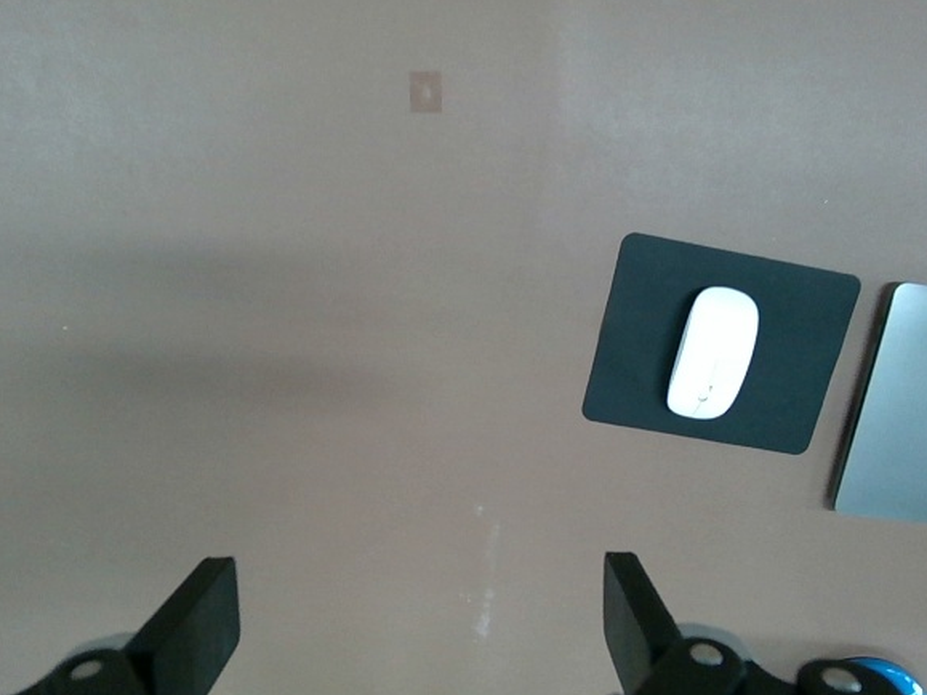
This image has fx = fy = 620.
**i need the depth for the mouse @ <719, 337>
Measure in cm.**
The mouse @ <719, 337> sits about 49.9 cm away.

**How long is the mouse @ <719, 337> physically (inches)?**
Best guess, 4.4 in.

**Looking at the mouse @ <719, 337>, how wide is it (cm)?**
My estimate is 6.0 cm.

